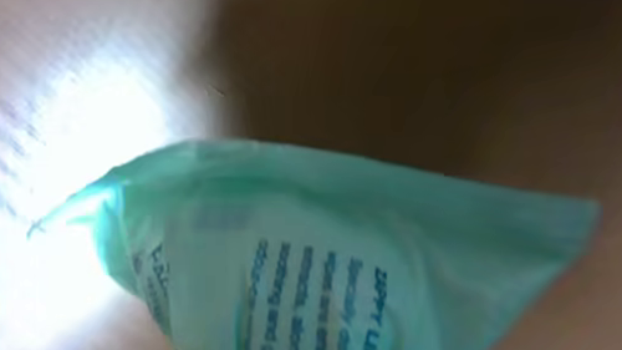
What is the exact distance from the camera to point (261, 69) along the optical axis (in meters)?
0.110

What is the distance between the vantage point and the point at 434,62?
0.118 m

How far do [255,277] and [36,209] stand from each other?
0.082 m

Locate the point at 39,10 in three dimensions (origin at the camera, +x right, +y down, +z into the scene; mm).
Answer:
(-68, -41, 95)

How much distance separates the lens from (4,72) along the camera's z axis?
0.099 meters

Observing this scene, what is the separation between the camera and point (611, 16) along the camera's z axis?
12.2 cm

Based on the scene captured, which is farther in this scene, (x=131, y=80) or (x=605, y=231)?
(x=605, y=231)

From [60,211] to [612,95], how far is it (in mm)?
179

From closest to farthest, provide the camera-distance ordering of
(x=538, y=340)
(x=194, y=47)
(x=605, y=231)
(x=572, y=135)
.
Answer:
1. (x=194, y=47)
2. (x=572, y=135)
3. (x=605, y=231)
4. (x=538, y=340)

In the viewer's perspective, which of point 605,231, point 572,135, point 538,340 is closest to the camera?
point 572,135

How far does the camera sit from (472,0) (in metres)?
0.112

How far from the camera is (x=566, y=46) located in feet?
0.406

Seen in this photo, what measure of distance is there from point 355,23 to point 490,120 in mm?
55

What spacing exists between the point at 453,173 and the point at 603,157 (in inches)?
2.22

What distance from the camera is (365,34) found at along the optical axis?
0.364 feet

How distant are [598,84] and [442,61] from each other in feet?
0.182

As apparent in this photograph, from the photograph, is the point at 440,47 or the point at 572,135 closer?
the point at 440,47

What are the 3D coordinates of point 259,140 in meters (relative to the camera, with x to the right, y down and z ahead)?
(-0.015, -0.010, 0.119)

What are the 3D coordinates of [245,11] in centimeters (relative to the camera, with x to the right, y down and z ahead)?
(-1.7, -4.3, 10.3)

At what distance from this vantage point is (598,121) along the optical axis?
0.456 feet

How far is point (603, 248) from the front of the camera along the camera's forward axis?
0.166 metres

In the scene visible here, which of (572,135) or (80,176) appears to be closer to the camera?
(80,176)

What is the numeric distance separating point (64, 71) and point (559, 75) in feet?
0.473
